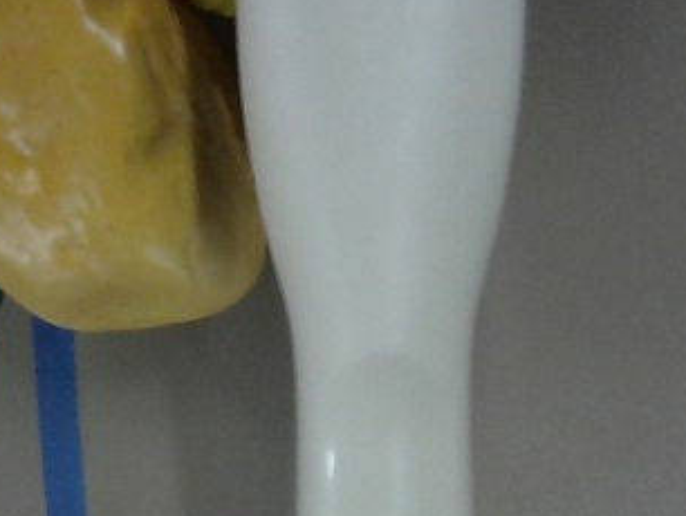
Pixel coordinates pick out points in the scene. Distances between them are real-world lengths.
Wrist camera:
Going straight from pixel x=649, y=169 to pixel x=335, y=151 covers 12.7 cm.
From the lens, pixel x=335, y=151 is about 12.2 cm away.
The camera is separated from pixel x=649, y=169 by 23.0 cm.
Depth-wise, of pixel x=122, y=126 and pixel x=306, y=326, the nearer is pixel x=306, y=326.
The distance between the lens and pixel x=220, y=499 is 24.5 cm.
